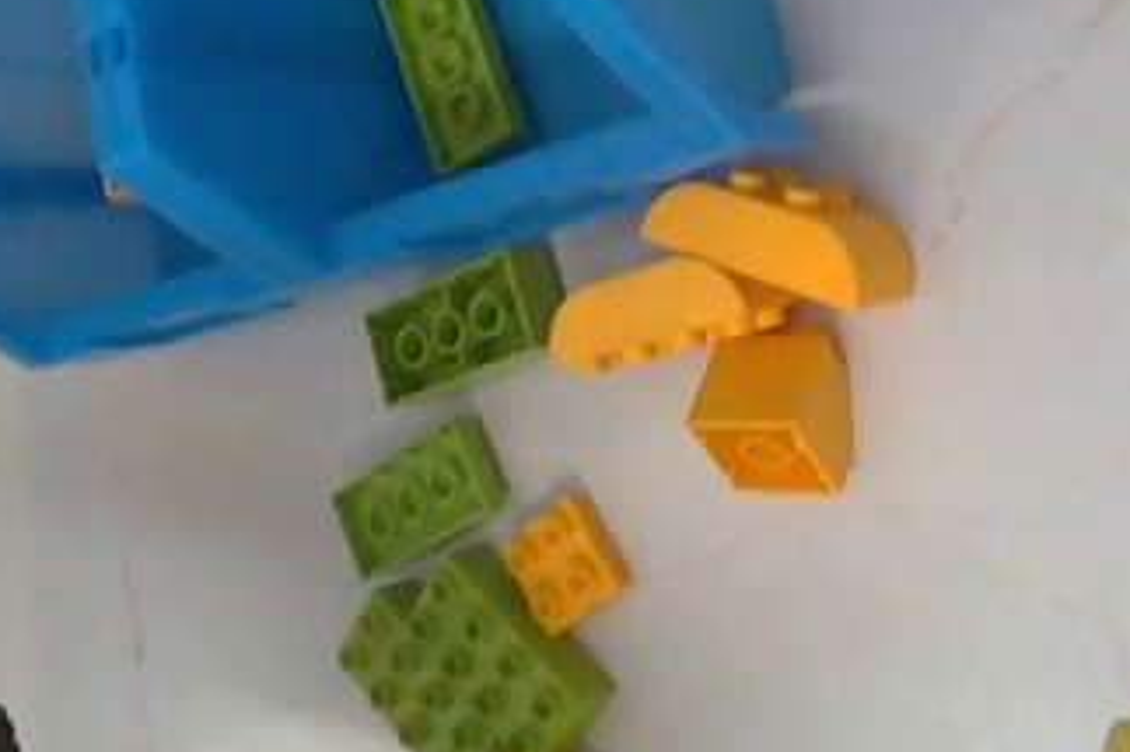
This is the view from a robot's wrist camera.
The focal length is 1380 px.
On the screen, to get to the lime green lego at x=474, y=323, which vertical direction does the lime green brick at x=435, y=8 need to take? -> down
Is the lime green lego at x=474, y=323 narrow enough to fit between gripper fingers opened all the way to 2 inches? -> yes
